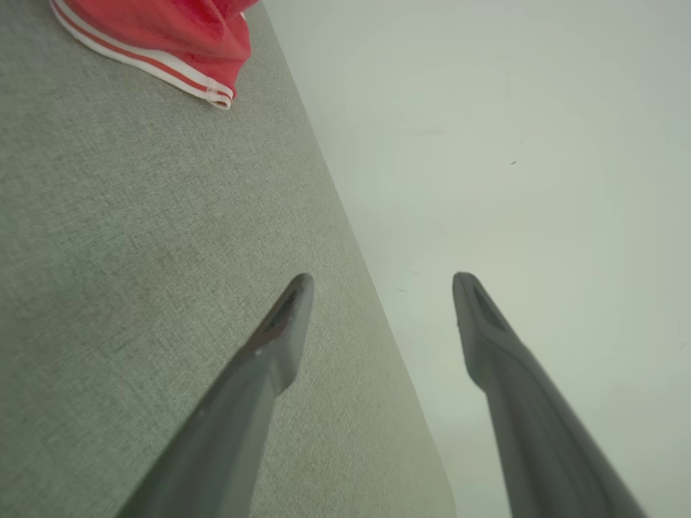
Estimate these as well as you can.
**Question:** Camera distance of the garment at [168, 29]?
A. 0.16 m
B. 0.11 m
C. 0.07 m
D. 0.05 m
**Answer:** A.

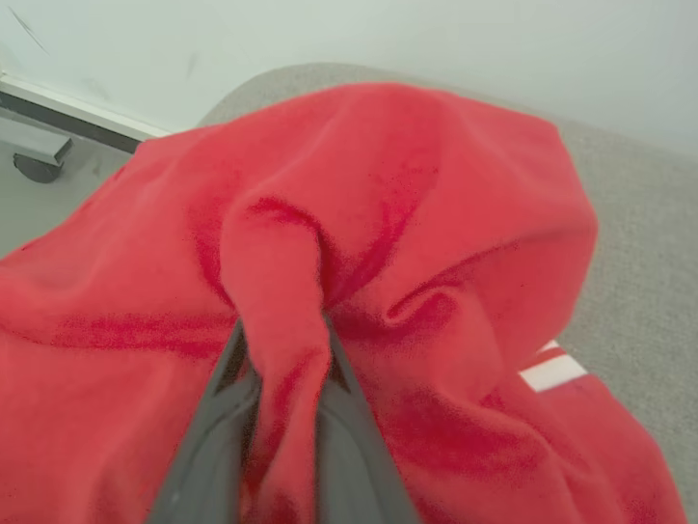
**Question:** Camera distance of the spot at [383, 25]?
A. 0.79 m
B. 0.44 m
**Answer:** B.

